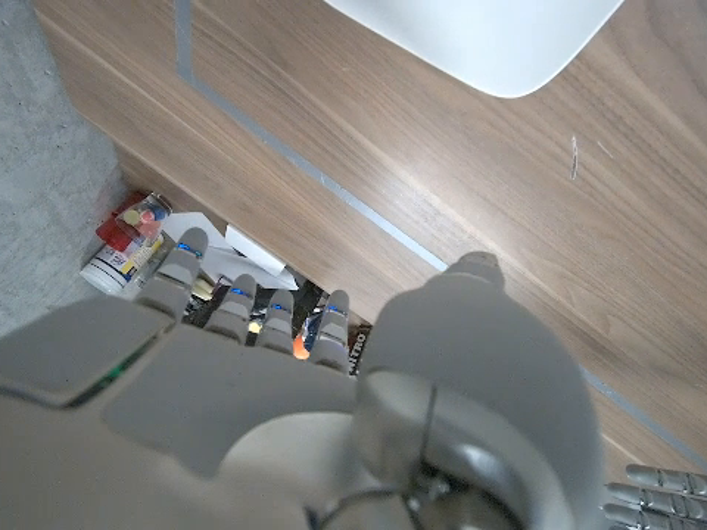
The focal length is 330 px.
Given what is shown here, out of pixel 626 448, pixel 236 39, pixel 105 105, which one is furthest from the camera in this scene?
pixel 626 448

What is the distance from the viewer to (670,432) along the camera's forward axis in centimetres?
50.8

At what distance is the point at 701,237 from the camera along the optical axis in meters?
0.29

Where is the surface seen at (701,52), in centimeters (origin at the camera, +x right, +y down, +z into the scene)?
(20.9, -11.8, 21.1)

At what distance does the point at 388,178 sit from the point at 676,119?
0.755 feet

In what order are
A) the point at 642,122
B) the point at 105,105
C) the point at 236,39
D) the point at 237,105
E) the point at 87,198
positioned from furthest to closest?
the point at 87,198, the point at 105,105, the point at 237,105, the point at 236,39, the point at 642,122

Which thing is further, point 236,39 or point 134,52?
point 134,52

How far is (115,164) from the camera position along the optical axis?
29.35 inches

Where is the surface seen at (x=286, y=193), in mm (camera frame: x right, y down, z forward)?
(-99, -96, 474)

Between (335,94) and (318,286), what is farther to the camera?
(318,286)

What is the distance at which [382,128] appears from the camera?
13.18 inches

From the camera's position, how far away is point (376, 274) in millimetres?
530

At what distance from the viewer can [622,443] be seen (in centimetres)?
59.2

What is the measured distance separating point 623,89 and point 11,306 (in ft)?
3.48

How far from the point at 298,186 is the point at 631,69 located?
1.125ft

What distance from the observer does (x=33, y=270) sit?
686 mm

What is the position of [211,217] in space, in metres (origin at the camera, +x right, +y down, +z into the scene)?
(-0.325, -0.101, 0.729)

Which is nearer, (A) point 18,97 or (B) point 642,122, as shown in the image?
(B) point 642,122

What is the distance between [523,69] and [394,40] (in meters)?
0.10

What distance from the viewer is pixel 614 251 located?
1.078 ft

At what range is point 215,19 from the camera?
32.0cm

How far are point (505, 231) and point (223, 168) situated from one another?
40.0cm

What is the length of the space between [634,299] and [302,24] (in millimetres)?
417
